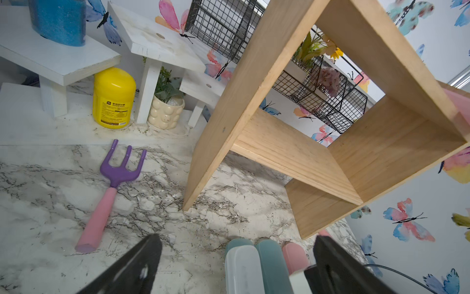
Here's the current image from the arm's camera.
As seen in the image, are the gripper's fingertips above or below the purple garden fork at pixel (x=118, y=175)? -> below
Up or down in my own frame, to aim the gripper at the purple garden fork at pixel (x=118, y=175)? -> down
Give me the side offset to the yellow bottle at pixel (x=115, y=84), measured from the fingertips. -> 24.8 cm left
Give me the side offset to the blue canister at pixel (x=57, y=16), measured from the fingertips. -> 27.8 cm left
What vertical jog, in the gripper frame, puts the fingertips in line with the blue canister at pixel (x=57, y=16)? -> 14.5 cm up
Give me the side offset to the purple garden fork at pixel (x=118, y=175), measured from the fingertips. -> 24.6 cm left
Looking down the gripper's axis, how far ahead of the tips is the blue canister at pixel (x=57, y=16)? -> 25.3 cm
